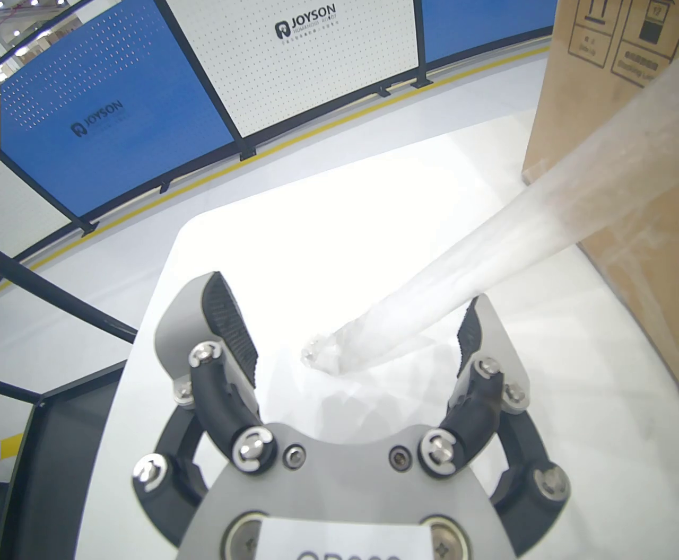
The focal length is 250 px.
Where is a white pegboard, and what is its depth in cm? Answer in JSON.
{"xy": [267, 78], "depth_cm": 167.1}
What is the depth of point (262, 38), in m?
1.501
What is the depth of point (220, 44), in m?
1.461
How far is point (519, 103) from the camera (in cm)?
142.1
